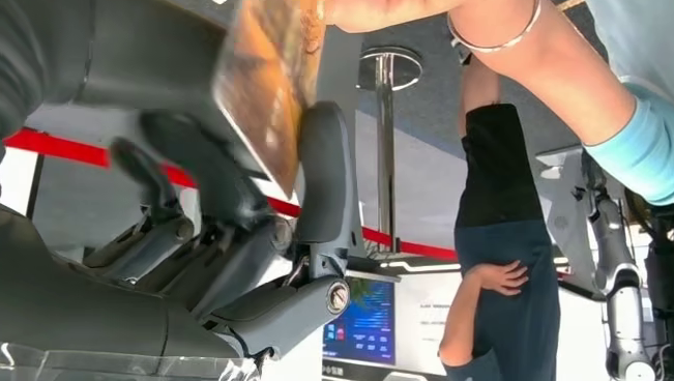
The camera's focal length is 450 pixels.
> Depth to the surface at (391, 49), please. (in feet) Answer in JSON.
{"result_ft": 6.5}
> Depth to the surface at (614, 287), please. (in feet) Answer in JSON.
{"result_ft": 4.7}
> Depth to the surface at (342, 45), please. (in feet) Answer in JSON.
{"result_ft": 5.3}
